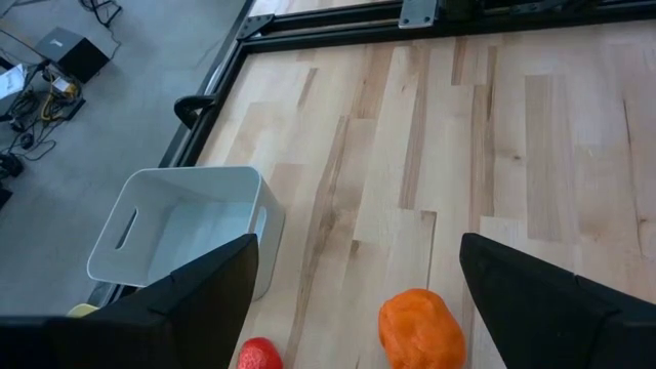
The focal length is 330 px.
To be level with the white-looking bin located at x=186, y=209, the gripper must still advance 32.9 cm.
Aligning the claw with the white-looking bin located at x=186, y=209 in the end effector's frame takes 21.5 cm to the left and 13.2 cm down.
